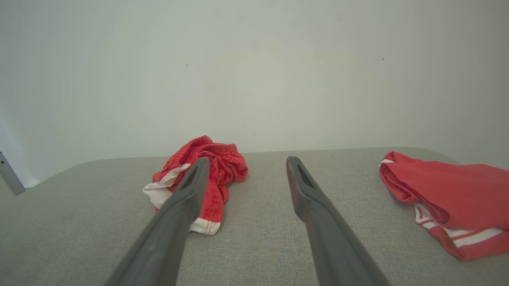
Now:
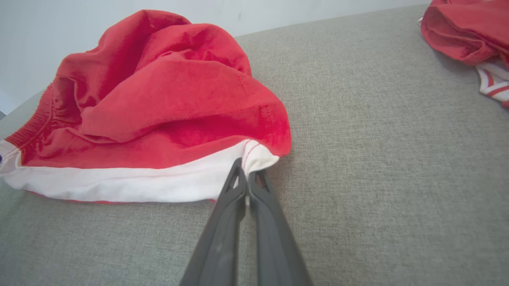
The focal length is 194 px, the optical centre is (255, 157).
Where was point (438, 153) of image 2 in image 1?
[393, 260]
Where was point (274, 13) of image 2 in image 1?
[280, 137]
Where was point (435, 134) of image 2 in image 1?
[391, 247]
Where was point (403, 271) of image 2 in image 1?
out of view
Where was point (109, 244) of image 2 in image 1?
out of view
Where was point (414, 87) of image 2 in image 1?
[377, 215]
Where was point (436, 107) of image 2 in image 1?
[391, 230]
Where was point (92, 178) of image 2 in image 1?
hidden
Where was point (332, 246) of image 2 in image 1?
out of view
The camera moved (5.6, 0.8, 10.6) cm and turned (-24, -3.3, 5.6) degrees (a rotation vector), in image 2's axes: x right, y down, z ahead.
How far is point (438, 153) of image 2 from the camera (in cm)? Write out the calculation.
Same point in image 1: (393, 260)
Lens distortion: small
Without the rotation = (393, 260) rotated by (24, 3.3, -5.6) degrees = (400, 160)
Disparity in x = 400 - 438 = -38 px
Pixels from centre = 400 - 255 = 145 px
Depth = (focal length × move right - pixels from centre × move ahead) / disparity = (194 × 5.6 - 145 × 10.6) / (-38) = (1086.4 - 1537) / (-38) = -450.6 / (-38) = 11.9 cm
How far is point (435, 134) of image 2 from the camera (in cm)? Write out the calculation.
Same point in image 1: (391, 247)
Lens distortion: too large to triangulate
Depth by eye ≈ 12.7 cm
